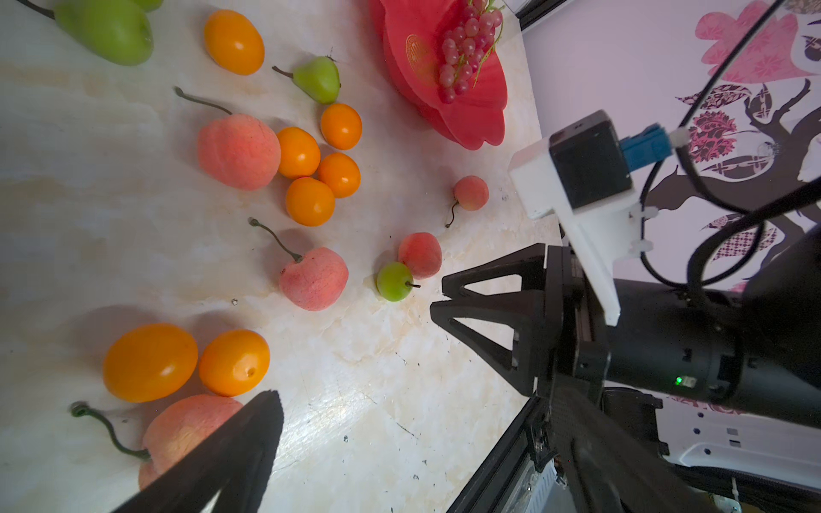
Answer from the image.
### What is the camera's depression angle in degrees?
44°

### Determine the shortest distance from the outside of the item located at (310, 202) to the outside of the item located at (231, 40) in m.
0.067 m

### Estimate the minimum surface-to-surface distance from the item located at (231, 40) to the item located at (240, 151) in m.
0.041 m

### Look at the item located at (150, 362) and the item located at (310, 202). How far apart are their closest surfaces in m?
0.083 m

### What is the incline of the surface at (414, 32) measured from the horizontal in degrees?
1°

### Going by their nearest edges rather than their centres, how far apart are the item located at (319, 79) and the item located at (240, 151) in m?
0.070 m

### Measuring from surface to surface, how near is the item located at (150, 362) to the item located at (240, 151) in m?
0.072 m

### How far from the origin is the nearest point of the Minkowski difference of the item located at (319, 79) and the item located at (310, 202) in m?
0.069 m

